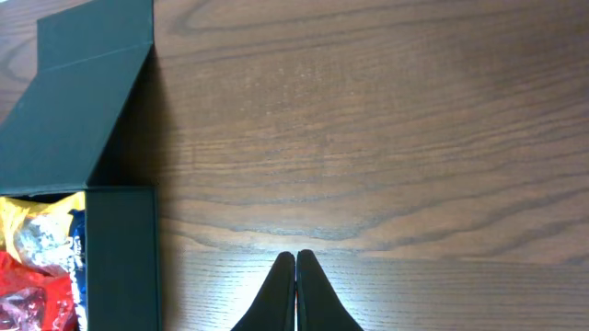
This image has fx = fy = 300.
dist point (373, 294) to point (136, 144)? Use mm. Straight line: 296 millimeters.
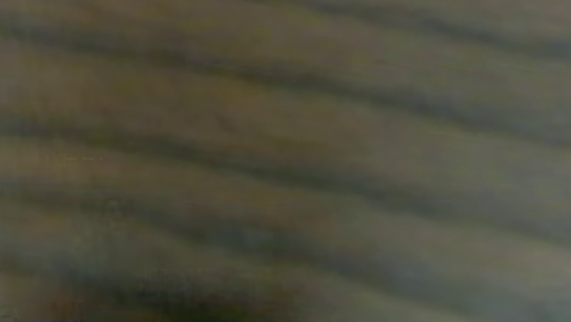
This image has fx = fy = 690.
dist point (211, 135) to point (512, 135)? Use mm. Straight line: 39 millimeters.
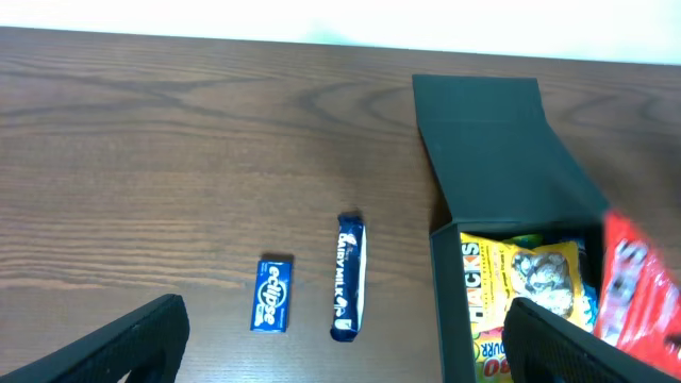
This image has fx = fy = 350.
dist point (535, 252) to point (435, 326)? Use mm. Straight line: 146 millimeters.
